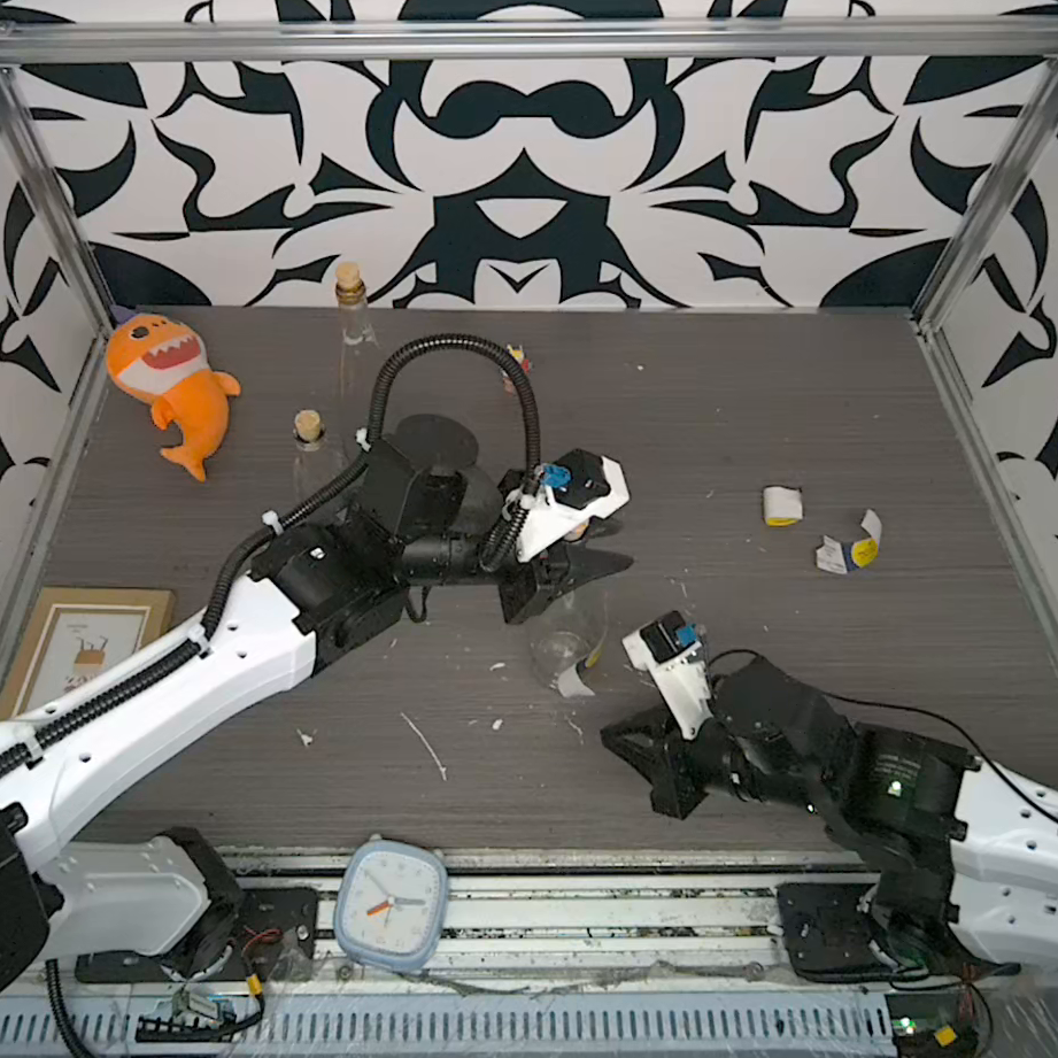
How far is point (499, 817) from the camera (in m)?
0.82
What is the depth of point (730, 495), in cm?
104.7
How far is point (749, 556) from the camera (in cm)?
99.8
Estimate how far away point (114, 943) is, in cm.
57.1
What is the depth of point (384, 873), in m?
0.77
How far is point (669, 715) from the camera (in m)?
0.69
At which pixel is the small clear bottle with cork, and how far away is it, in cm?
(309, 425), 76.5 cm
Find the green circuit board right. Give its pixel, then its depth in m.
(935, 1035), 0.719 m
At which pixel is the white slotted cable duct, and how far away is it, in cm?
(702, 1024), 72.1 cm
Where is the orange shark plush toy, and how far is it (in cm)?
(183, 393), 106.1 cm
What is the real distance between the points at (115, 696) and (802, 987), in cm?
63.6
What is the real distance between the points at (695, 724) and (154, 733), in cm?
42.7
